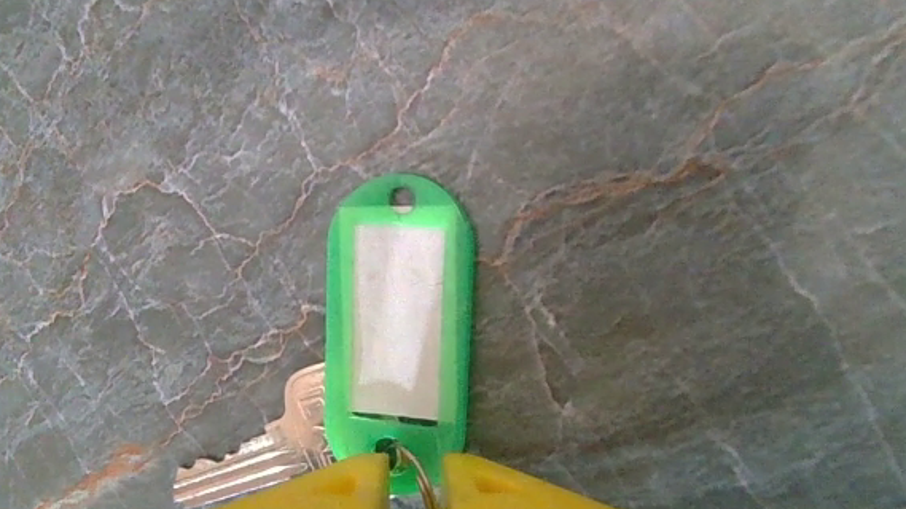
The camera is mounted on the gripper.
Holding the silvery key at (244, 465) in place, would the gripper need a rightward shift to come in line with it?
No
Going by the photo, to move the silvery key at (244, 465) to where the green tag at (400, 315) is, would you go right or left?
right
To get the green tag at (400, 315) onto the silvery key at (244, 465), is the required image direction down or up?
down
